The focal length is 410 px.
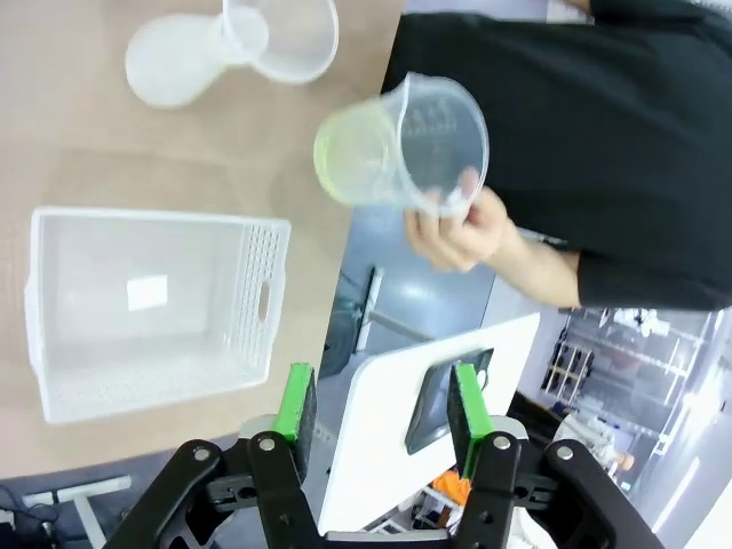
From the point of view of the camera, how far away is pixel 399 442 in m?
1.042

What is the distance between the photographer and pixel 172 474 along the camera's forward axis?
0.087m

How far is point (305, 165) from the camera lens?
556mm

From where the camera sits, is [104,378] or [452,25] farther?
[452,25]

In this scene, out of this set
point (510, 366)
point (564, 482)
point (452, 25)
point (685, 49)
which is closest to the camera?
point (564, 482)

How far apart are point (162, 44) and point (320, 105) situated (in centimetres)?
24.1

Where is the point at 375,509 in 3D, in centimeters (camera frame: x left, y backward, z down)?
(-2.1, -107.3, 66.5)

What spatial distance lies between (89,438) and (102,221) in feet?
0.895

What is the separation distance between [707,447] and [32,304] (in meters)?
5.539

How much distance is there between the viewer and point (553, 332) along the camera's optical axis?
14.874ft

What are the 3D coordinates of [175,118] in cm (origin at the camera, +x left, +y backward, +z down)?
(21.1, -39.7, -17.6)

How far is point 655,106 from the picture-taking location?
0.376m

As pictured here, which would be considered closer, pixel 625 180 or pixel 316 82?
pixel 625 180

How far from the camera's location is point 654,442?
383.5cm

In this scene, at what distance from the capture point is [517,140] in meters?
0.501

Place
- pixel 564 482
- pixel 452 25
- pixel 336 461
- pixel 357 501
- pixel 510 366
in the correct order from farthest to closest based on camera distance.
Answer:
pixel 510 366 > pixel 357 501 > pixel 336 461 > pixel 452 25 > pixel 564 482

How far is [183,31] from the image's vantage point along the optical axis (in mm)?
364

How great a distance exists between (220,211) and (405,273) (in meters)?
1.891

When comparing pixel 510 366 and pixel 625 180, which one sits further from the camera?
pixel 510 366

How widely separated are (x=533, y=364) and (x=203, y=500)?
4694 mm

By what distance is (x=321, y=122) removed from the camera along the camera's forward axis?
0.551 meters

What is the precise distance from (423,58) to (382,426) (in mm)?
789

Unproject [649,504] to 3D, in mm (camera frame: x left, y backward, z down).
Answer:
(-3469, -3723, 2786)
